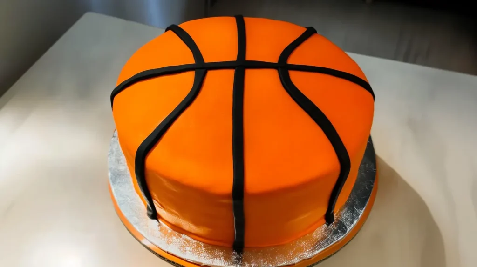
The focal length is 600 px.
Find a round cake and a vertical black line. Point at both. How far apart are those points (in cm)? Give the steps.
Round cake: at (242, 128), depth ≈ 48.8 cm
Vertical black line: at (237, 139), depth ≈ 48.0 cm
Offset across the image ≈ 1.0 cm
Depth offset = 48.8 − 48.0 = 0.8 cm
Distance = √(offset across the image² + depth offset²) = √(1.0² + 0.8²) = 1.3 cm
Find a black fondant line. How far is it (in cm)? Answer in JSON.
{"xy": [233, 66], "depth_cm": 52.6}
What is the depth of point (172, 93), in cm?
51.9
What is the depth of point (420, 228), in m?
0.58
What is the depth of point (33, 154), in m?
0.63
